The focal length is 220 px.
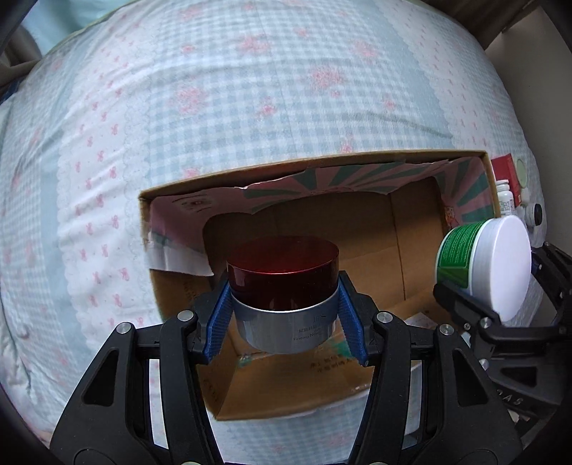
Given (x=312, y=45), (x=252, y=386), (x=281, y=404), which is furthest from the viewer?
(x=312, y=45)

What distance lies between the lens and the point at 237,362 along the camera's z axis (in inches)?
7.25

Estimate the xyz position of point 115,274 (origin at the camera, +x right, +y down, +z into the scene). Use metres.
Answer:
(-0.197, 0.063, 0.193)

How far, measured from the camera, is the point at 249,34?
227mm

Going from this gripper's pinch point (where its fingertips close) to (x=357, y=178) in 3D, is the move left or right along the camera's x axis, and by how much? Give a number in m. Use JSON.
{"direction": "right", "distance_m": 0.060}

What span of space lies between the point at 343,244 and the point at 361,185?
6.5 centimetres

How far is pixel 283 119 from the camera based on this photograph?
0.226 metres

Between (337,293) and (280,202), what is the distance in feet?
0.427

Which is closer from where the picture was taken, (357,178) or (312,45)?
(357,178)

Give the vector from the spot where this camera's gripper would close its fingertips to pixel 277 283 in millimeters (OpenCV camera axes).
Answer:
(-3, -9, -45)

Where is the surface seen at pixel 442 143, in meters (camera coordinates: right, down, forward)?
(0.236, -0.114, 0.256)

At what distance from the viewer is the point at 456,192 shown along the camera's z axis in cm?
20.8

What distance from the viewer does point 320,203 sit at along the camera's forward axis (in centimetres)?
22.2

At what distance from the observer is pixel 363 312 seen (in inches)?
3.22

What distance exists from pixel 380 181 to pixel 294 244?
121 millimetres

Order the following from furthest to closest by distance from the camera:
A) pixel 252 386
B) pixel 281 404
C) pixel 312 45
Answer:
pixel 312 45, pixel 252 386, pixel 281 404

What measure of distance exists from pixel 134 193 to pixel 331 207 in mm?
218

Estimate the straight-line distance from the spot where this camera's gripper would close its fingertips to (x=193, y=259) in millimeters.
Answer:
80

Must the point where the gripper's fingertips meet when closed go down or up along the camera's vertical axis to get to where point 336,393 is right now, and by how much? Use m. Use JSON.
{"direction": "down", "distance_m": 0.095}

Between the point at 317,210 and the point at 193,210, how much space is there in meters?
0.120

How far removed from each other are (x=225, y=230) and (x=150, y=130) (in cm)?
15.3

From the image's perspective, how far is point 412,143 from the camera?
24.8cm

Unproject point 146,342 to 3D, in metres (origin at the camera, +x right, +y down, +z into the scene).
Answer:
(-0.055, 0.048, 0.063)

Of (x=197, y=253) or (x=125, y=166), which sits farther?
(x=125, y=166)

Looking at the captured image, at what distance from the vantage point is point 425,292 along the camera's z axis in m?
0.216

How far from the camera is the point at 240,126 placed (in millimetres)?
220

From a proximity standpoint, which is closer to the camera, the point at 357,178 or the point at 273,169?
the point at 273,169
